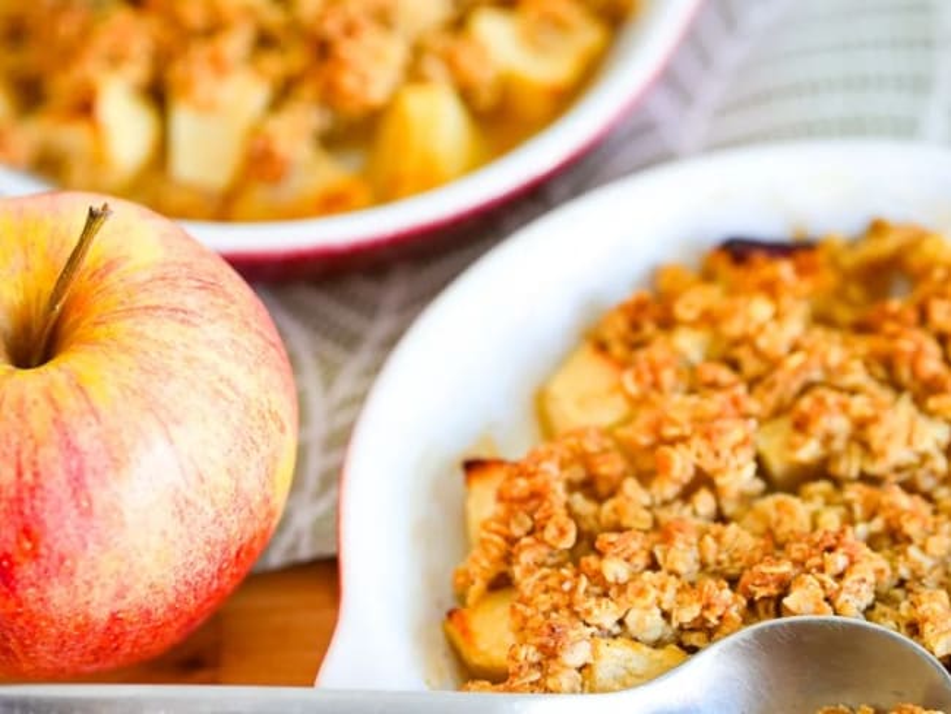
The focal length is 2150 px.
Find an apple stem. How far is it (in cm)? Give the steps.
Position in the image: (68, 281)
Edge pixels: (31, 366), (103, 204)
Size in pixels = sqrt((103 - 31)^2 + (366 - 204)^2) = 177 px
Real size ≈ 2.6 cm
Distance from the camera = focal length * real size / size in pixels = 2150 * 2.6 / 177 = 31.6 cm
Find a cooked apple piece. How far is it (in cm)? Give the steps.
Position in the image: (302, 190)
Edge pixels: (231, 202), (363, 180)
Size in pixels = sqrt((363 - 231)^2 + (202 - 180)^2) = 134 px
Real size ≈ 2.6 cm
Distance from the camera = focal length * real size / size in pixels = 2150 * 2.6 / 134 = 41.7 cm
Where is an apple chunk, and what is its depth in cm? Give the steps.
Position in the image: (539, 56)
Edge pixels: (468, 35), (591, 63)
Size in pixels = sqrt((591 - 468)^2 + (63 - 35)^2) = 126 px
Real size ≈ 2.5 cm
Distance from the camera = focal length * real size / size in pixels = 2150 * 2.5 / 126 = 42.7 cm
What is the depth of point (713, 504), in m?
0.34
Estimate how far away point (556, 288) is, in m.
0.38
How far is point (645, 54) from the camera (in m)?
0.41
